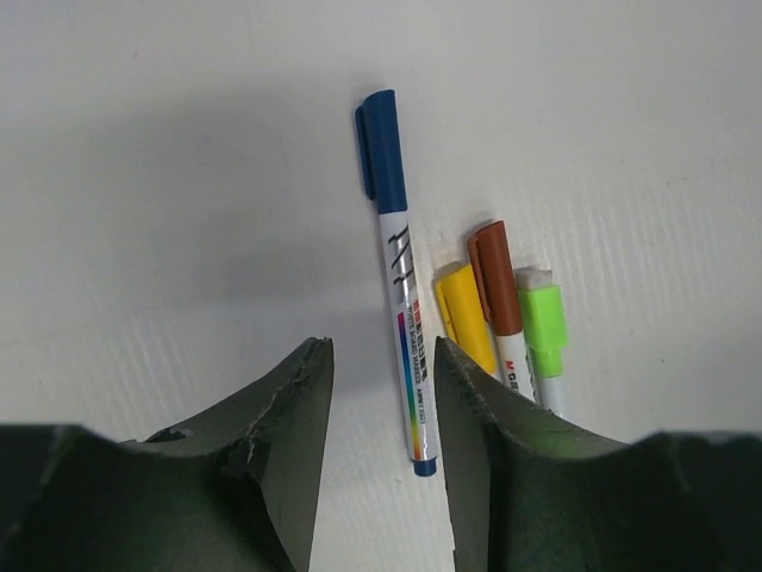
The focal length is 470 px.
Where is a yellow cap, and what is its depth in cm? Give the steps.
Location: (458, 304)
Endpoints: (447, 327), (484, 318)
Apparent size = √((484 - 447)² + (327 - 318)²) = 38 px
True size ≈ 1.4 cm
Depth = focal length × true size / apparent size = 470 × 1.4 / 38 = 17.3 cm
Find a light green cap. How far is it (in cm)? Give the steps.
Location: (543, 318)
Endpoints: (539, 289), (552, 375)
Apparent size = √((552 - 539)² + (375 - 289)²) = 87 px
True size ≈ 3.4 cm
Depth = focal length × true size / apparent size = 470 × 3.4 / 87 = 18.4 cm
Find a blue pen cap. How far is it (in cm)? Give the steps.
Location: (374, 116)
Endpoints: (373, 95), (387, 212)
Apparent size = √((387 - 373)² + (212 - 95)²) = 118 px
True size ≈ 4.0 cm
Depth = focal length × true size / apparent size = 470 × 4.0 / 118 = 15.9 cm
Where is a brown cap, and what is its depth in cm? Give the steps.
Location: (488, 244)
Endpoints: (484, 227), (505, 335)
Apparent size = √((505 - 484)² + (335 - 227)²) = 110 px
True size ≈ 4.0 cm
Depth = focal length × true size / apparent size = 470 × 4.0 / 110 = 17.1 cm
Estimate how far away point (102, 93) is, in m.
0.15
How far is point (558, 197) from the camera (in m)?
0.18
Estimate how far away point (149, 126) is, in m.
0.16
